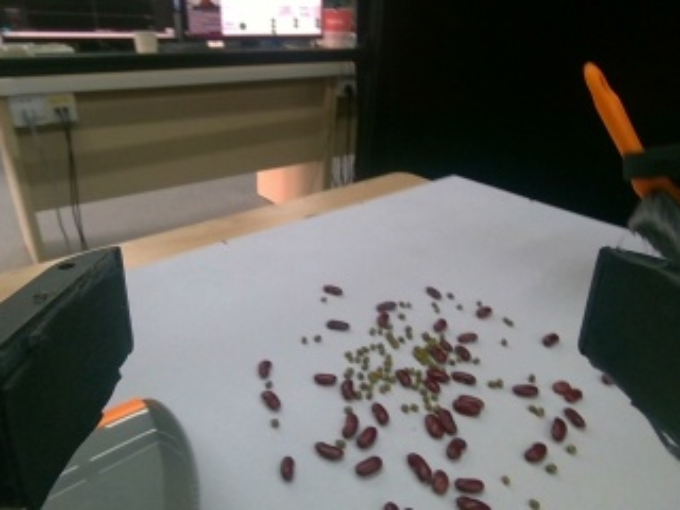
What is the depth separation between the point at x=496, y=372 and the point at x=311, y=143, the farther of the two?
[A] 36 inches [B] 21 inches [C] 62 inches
C
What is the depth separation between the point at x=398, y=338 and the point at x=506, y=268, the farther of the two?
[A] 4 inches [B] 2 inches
A
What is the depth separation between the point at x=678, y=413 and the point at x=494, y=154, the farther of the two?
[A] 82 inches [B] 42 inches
B
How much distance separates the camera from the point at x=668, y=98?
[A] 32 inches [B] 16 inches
A
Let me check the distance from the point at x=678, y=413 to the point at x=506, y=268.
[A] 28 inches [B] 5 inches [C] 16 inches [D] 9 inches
C
